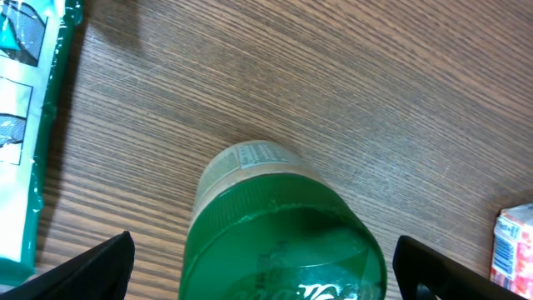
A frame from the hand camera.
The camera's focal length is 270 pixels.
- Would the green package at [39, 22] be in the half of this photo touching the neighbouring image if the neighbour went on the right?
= no
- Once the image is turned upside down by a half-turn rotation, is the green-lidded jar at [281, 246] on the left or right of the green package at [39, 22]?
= left
